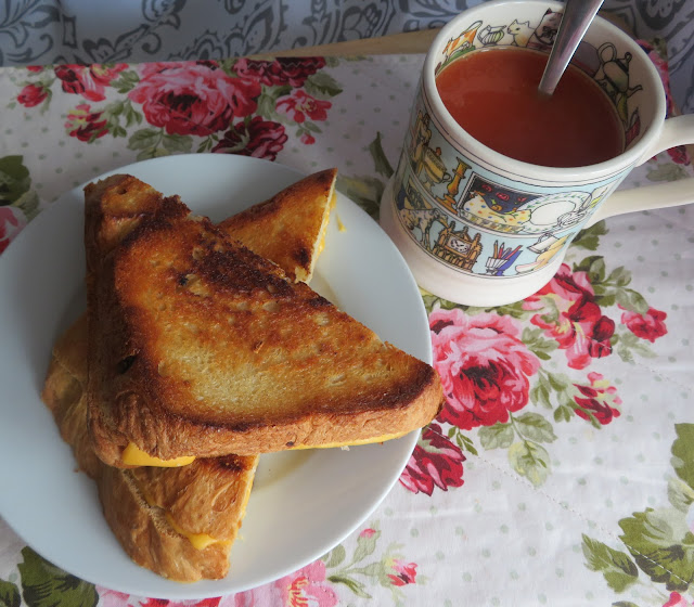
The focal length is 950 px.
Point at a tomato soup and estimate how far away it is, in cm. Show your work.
Position in the image: (527, 112)
Edge pixels: (438, 75), (622, 144)
Size in the image = √((622 − 438)² + (144 − 75)²) = 197 px
Physical size ≈ 7.3 cm
Depth = focal length × physical size / size in the image = 950 × 7.3 / 197 = 35.2 cm
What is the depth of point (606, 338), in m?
0.41
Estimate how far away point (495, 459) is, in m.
0.38
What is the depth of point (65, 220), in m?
0.38
